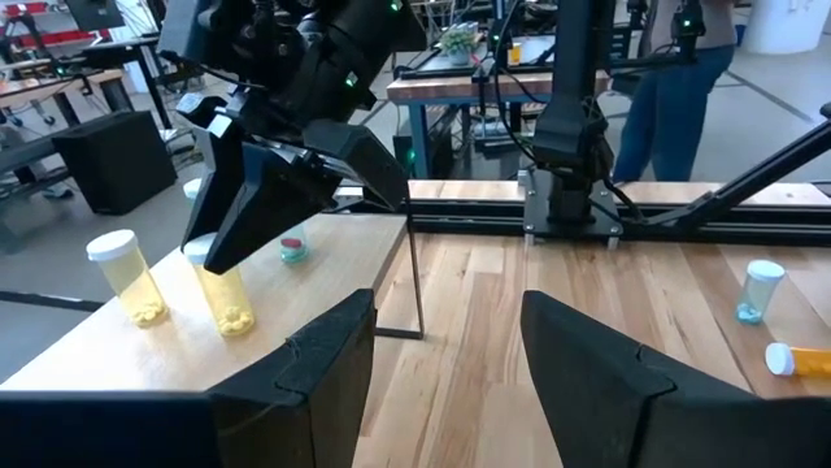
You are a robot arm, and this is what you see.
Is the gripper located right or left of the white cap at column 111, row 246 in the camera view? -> right
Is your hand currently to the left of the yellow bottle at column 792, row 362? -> yes
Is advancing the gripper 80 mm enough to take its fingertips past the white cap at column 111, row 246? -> no
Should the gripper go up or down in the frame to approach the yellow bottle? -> down
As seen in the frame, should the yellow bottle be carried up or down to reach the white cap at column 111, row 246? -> up
